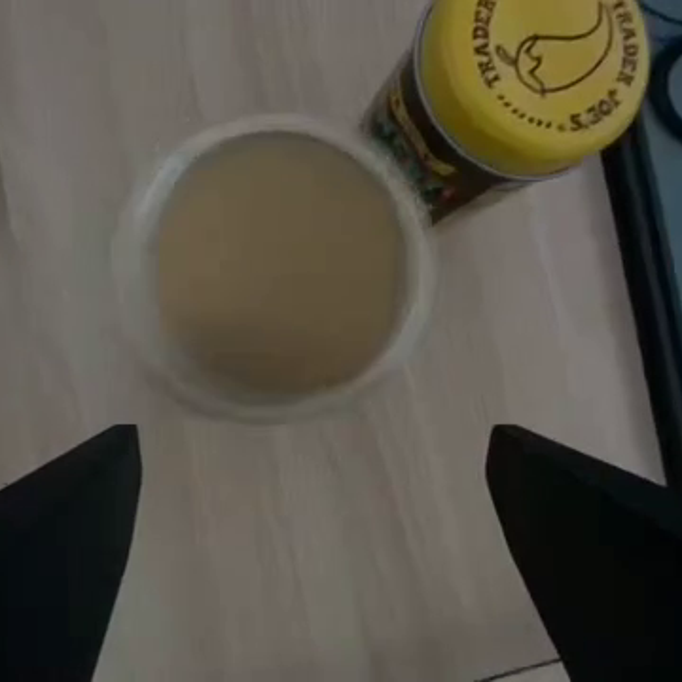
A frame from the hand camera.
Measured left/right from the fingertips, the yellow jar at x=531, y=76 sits 1.9 in to the right.
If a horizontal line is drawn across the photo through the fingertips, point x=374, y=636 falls below it.
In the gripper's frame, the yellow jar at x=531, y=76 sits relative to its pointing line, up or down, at 2.5 in up.
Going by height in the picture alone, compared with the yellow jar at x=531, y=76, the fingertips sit lower.
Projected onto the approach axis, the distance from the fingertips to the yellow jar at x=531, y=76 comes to 1.7 in.
